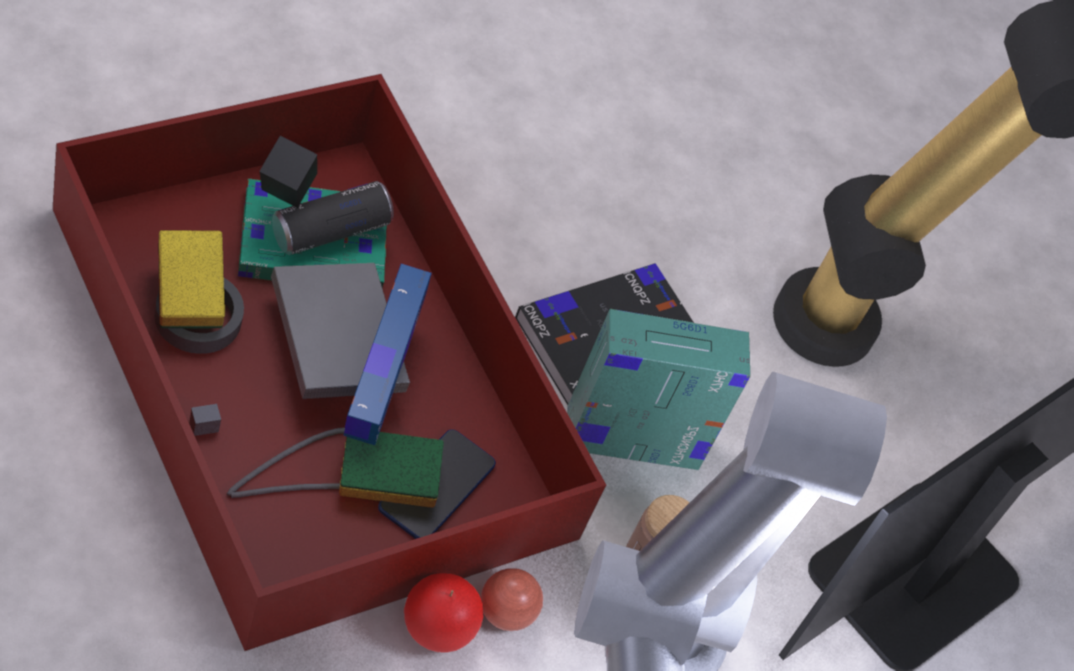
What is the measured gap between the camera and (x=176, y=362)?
2.313 m

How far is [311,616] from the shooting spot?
2138 millimetres

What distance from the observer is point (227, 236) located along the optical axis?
242.8 centimetres

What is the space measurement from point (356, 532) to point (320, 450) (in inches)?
4.24

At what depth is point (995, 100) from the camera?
2.222 m

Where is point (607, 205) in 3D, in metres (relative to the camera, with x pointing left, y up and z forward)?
(-0.088, 0.163, 2.591)

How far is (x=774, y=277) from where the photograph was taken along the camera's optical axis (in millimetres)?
2585

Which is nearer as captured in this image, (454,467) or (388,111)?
(454,467)

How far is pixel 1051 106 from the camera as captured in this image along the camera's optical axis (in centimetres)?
216.1

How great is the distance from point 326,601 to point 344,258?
465 millimetres

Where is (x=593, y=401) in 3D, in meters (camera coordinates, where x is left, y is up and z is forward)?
(-0.063, -0.073, 2.283)

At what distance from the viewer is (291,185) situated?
7.594 feet

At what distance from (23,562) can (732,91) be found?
1148 mm

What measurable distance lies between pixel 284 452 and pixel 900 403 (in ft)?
2.497

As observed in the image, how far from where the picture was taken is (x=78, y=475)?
2.208 m

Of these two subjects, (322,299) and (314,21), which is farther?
(314,21)

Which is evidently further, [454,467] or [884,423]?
[454,467]
